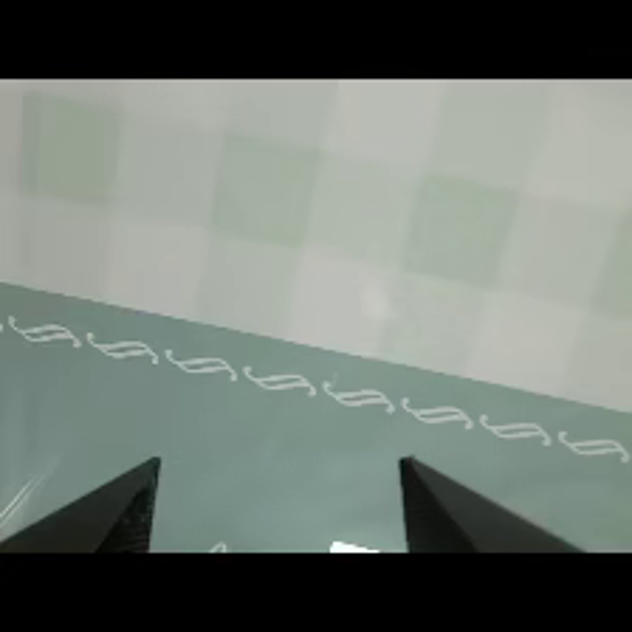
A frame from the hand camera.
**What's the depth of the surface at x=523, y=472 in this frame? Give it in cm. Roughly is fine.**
30 cm, roughly.

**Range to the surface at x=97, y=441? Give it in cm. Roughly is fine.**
About 31 cm.

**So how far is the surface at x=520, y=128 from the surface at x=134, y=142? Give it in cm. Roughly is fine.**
Close to 15 cm.

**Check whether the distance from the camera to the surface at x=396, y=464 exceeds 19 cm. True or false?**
true

